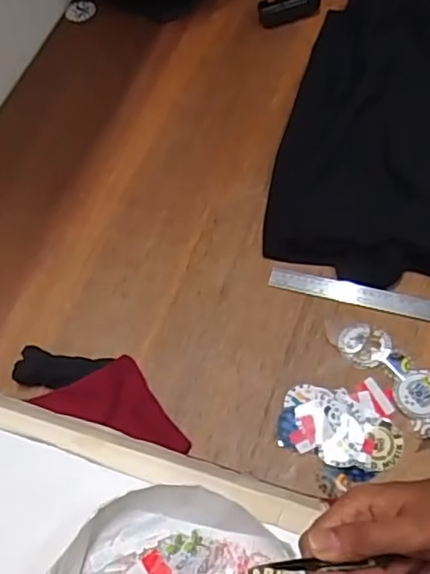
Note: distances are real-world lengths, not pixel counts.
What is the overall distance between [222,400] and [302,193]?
323mm

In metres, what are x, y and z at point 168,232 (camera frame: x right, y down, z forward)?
(-0.070, -0.081, 0.912)

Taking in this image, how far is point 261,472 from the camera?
72.0cm

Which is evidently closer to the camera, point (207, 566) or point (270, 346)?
point (207, 566)

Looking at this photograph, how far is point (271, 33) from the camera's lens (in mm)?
1078

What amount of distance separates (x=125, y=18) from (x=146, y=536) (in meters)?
0.96

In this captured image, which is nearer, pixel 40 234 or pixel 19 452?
pixel 19 452

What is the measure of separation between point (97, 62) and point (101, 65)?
0.01 m

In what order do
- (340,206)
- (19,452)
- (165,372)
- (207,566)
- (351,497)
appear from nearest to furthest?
(351,497) < (207,566) < (19,452) < (165,372) < (340,206)

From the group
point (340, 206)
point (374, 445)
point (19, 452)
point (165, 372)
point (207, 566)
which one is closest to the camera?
point (207, 566)

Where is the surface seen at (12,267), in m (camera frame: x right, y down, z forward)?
(-0.295, -0.028, 0.907)

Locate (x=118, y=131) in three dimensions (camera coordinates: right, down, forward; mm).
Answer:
(-157, -254, 996)

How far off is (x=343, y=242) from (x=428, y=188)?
17.1 cm

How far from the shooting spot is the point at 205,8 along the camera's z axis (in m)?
1.11

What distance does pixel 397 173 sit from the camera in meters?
0.90

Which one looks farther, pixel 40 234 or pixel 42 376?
pixel 40 234

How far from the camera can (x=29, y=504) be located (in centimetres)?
56.5

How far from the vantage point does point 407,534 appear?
14.59 inches

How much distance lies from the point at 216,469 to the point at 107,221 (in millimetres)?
467

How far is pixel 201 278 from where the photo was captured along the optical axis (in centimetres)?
84.6

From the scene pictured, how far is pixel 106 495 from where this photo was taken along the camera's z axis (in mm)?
559

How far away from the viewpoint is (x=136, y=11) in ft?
3.76

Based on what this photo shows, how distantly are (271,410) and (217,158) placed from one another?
0.41 metres
